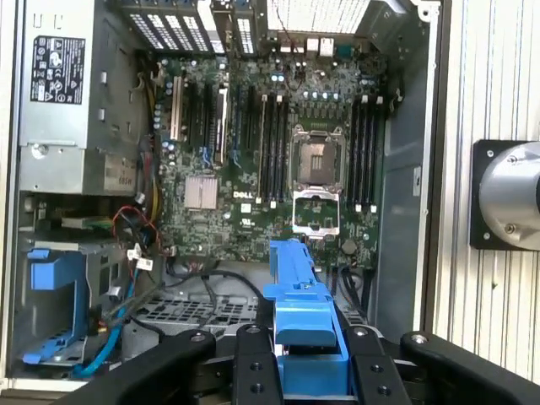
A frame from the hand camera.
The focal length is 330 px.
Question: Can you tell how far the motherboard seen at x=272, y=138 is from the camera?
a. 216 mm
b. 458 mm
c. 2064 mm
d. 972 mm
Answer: b. 458 mm

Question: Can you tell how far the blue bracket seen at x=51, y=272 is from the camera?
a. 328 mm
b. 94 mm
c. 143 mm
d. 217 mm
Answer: a. 328 mm

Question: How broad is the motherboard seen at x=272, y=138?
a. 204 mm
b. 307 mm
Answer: b. 307 mm

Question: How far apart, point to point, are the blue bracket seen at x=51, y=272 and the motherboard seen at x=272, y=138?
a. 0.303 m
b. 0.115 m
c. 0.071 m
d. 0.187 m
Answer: a. 0.303 m

